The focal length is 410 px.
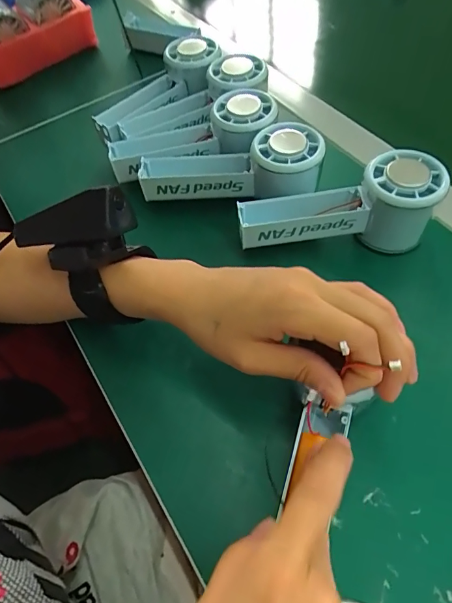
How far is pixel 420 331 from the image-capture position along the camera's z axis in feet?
1.016

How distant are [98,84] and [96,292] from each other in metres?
0.384

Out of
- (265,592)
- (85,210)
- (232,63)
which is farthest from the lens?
(232,63)

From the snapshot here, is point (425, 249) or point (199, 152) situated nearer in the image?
point (425, 249)

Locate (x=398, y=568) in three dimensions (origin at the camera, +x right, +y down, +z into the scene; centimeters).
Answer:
(9.2, 14.3, 21.8)

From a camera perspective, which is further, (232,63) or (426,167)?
(232,63)

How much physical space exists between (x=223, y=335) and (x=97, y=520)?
0.883 ft

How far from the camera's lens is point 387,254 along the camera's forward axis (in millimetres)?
326

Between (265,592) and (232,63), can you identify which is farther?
(232,63)

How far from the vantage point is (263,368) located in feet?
0.687

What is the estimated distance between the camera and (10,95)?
50.5cm

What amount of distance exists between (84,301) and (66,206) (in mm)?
60

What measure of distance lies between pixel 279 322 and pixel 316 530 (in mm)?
86

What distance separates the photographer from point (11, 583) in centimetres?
19.8

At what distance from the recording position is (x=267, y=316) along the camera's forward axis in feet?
0.632

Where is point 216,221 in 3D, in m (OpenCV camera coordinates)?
(-0.008, -0.070, 0.356)

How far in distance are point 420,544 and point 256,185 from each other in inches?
10.65

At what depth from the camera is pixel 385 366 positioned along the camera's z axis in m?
0.187

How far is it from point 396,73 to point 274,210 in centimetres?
31.5

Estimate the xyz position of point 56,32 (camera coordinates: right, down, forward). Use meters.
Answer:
(-0.213, -0.338, 0.515)

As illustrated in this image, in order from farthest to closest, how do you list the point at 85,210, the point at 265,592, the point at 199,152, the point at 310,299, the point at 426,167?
the point at 199,152 → the point at 426,167 → the point at 85,210 → the point at 310,299 → the point at 265,592

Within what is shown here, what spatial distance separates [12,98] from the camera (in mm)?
505

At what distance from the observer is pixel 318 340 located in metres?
0.195
